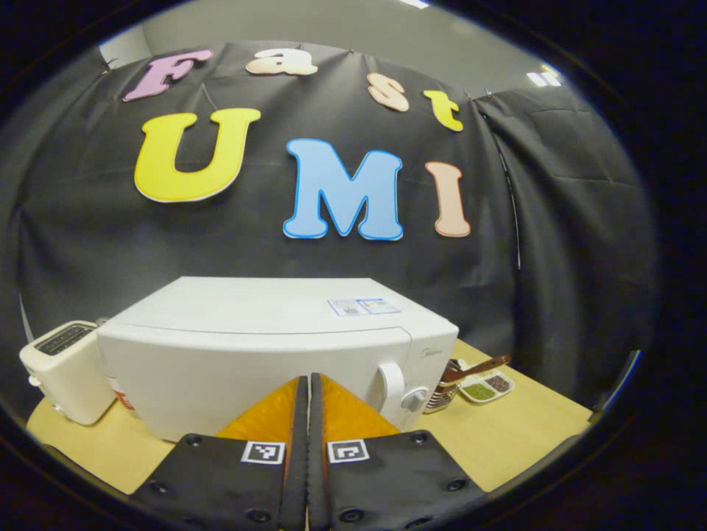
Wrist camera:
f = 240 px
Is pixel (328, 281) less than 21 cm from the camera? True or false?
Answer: False.
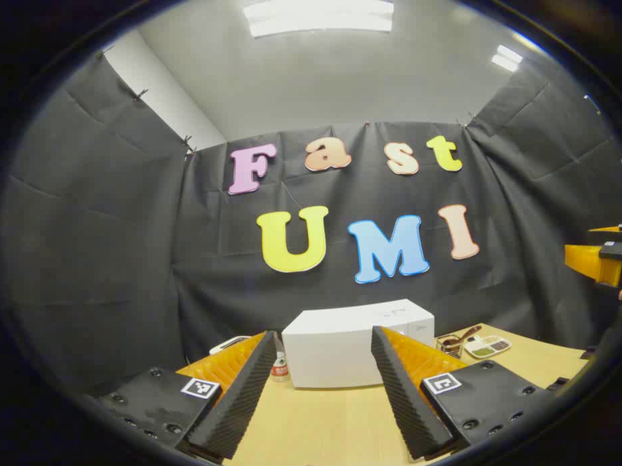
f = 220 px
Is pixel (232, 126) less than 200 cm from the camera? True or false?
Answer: False.
